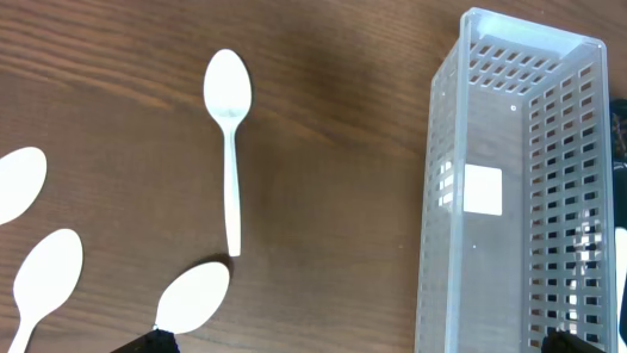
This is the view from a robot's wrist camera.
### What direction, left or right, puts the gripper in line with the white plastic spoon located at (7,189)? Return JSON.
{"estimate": "left"}

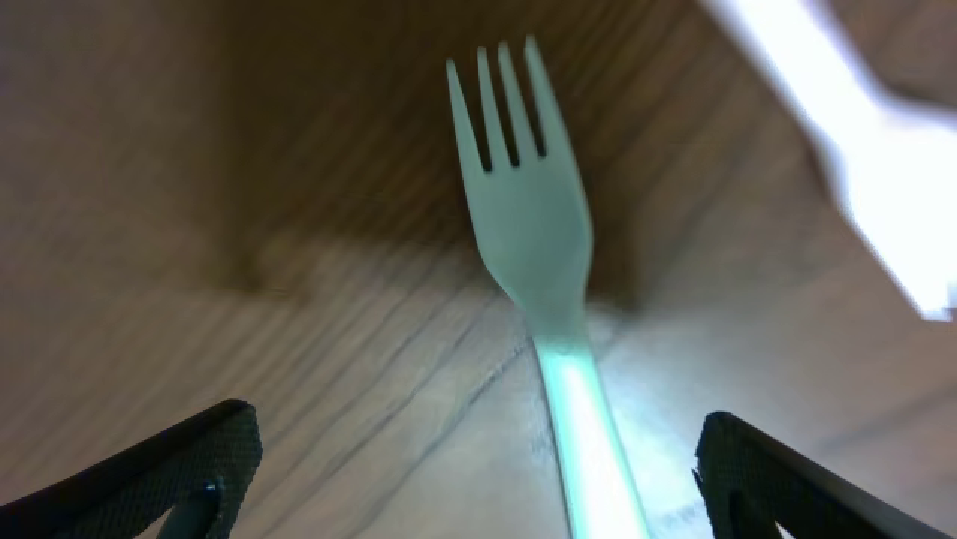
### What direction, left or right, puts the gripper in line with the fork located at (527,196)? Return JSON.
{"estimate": "right"}

